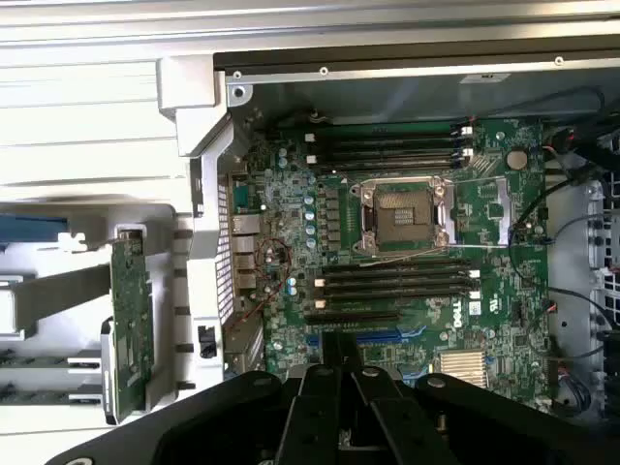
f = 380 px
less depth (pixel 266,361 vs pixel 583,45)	Pixel 583,45
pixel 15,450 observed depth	15.8 in
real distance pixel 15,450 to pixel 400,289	17.3 in
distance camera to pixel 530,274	14.8 in
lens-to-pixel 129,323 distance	13.1 in
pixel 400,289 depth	14.8 in
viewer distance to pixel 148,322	14.6 in
